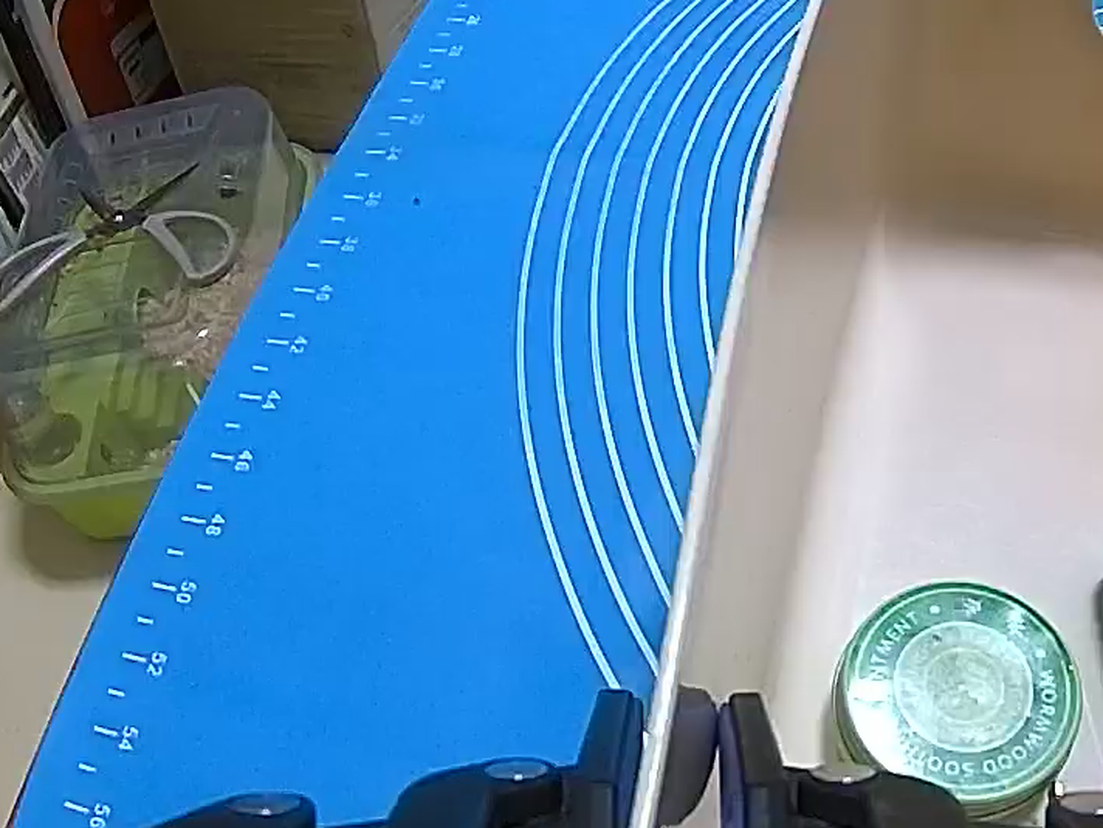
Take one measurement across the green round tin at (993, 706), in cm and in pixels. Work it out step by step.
True size ~ 4.9 cm
Endpoints: (848, 644), (1076, 742)
Apparent size = sqrt((1076 - 848)**2 + (742 - 644)**2) = 248 px
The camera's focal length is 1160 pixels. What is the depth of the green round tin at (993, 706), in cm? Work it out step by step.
Depth = focal length * true size / apparent size = 1160 * 4.9 / 248 = 22.9 cm
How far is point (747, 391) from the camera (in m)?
0.154
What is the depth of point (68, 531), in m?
0.791
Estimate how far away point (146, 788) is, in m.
0.227
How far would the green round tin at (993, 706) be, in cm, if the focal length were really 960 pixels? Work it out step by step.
Depth = focal length * true size / apparent size = 960 * 4.9 / 248 = 19.0 cm
